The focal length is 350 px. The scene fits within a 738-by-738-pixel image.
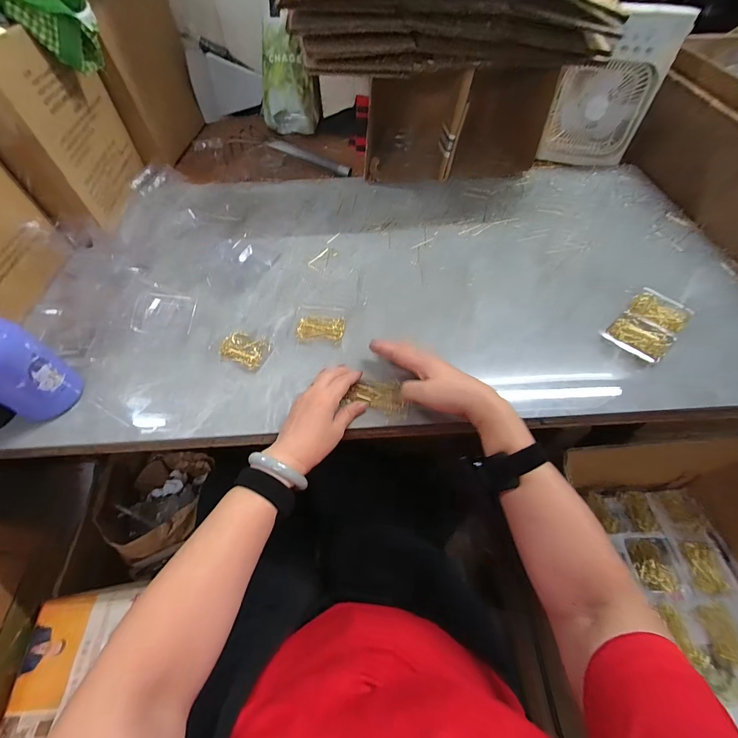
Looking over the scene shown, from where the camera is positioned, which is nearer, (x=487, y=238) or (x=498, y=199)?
(x=487, y=238)

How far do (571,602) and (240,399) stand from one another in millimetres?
413

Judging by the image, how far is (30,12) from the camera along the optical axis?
51.2 centimetres

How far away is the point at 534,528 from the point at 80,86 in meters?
0.990

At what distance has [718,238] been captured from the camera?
725mm

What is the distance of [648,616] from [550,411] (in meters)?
0.213

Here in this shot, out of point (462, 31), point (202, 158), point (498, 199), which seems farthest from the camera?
point (202, 158)

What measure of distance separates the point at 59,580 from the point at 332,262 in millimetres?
771

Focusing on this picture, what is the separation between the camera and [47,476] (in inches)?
29.64

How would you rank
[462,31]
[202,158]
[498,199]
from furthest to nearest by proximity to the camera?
[202,158], [498,199], [462,31]

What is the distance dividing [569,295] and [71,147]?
0.860m

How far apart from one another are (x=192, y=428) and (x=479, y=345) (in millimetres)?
402

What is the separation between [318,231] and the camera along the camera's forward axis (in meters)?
0.673

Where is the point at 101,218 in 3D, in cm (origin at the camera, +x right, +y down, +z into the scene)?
(-49.1, -27.6, 64.3)

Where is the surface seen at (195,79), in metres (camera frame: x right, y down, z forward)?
(-0.469, -0.782, 0.947)

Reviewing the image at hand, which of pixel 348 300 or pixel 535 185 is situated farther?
pixel 535 185

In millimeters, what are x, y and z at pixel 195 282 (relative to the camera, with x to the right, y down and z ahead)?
(-290, -145, 587)

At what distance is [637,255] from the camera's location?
25.14 inches

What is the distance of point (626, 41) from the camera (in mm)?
674

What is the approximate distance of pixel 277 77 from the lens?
84.8cm

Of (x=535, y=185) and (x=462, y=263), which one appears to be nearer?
(x=462, y=263)

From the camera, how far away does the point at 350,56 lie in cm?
56.4

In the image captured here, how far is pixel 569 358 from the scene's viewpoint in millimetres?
476
